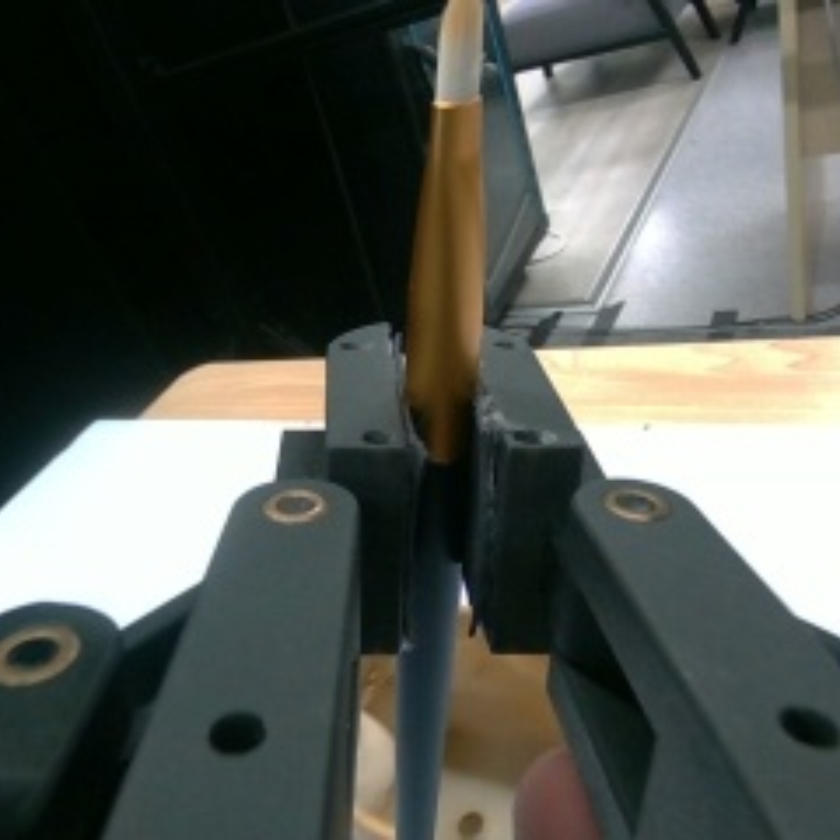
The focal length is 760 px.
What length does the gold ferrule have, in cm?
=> About 4.2 centimeters
